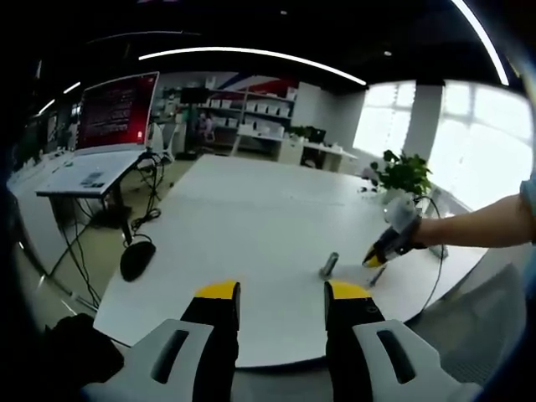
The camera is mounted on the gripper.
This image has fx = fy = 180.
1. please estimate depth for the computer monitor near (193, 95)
Its depth is about 347.4 centimeters.
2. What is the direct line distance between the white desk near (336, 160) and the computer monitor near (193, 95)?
About 392.2 centimeters apart.
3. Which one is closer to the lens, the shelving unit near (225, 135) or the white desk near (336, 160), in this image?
Going with the white desk.
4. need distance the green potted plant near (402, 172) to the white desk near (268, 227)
Roughly 89.4 centimeters.
